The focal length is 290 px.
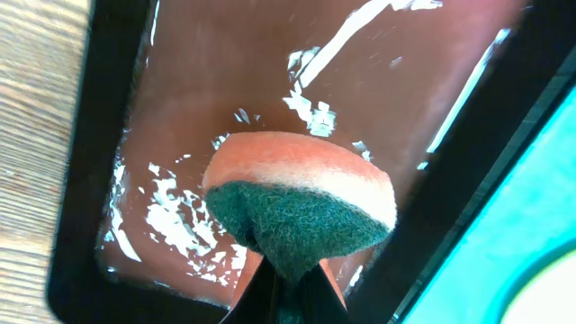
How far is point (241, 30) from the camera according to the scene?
0.477 ft

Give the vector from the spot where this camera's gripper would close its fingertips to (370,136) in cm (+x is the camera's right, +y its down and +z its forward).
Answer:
(4.7, -4.9, 7.4)

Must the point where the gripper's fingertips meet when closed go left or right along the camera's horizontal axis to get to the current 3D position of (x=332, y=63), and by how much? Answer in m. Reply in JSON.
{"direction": "right", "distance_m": 0.023}

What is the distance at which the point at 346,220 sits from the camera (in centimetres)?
7.0

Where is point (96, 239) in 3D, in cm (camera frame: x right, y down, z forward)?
(-11.9, 4.7, 17.8)

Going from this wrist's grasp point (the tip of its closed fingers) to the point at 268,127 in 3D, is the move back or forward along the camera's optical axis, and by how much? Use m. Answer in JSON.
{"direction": "forward", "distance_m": 0.069}

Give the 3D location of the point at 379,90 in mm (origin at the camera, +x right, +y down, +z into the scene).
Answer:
(49, -40, 160)

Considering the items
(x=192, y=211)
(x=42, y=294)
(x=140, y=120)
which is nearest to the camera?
(x=140, y=120)

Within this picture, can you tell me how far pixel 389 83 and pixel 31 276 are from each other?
0.850 ft

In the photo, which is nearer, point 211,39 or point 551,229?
point 211,39

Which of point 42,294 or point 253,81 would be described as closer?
point 253,81

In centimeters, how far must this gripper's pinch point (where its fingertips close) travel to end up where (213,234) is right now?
10.3

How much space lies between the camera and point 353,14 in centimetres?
14.6

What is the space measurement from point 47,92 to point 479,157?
0.752ft

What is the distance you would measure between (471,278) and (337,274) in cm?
10.2

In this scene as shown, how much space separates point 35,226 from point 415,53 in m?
0.25

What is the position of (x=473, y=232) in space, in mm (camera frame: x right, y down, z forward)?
(127, 48, 200)

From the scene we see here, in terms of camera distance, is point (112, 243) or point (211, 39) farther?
point (112, 243)

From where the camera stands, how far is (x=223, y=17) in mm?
143

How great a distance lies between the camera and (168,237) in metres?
0.18

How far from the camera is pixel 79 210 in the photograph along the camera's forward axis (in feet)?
0.48

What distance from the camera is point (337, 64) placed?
154 millimetres

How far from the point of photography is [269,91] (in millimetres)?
157

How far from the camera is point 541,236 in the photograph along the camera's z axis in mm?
204

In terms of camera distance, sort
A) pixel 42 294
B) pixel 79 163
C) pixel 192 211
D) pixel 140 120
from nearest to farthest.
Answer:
pixel 79 163, pixel 140 120, pixel 192 211, pixel 42 294

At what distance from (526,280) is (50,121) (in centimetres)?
33.4

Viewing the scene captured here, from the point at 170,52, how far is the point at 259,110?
5.3 cm
